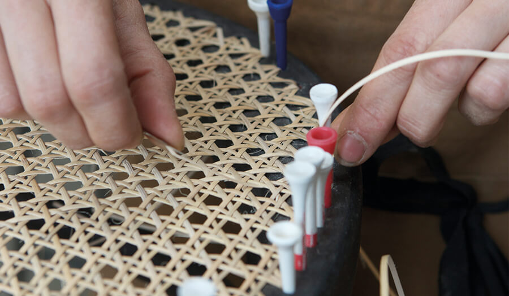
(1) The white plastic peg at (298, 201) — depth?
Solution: Somewhere near 26.4 cm.
